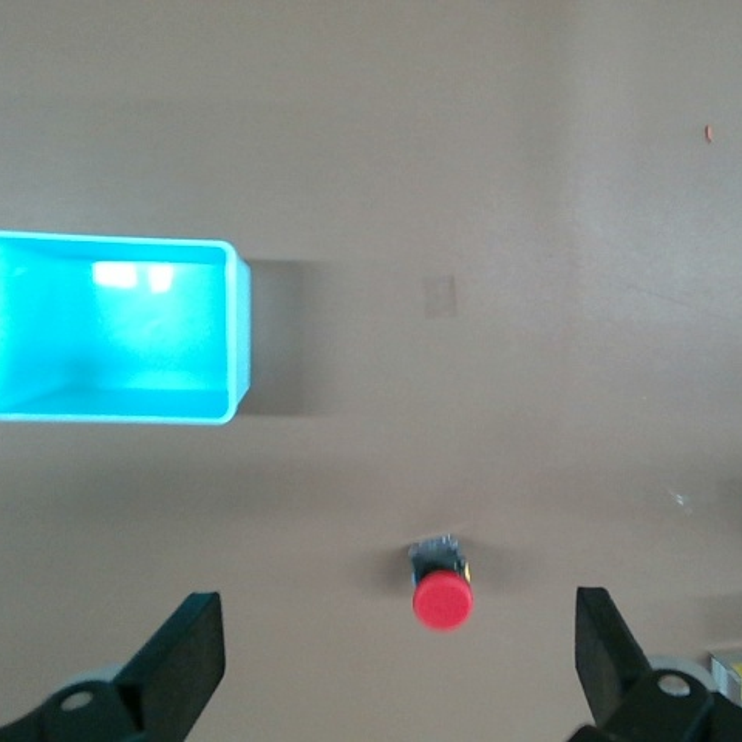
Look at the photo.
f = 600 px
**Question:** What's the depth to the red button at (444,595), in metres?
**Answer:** about 0.381 m

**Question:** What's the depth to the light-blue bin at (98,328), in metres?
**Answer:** about 0.415 m

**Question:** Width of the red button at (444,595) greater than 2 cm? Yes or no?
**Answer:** yes

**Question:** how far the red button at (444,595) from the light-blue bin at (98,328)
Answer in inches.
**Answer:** about 11.8 in

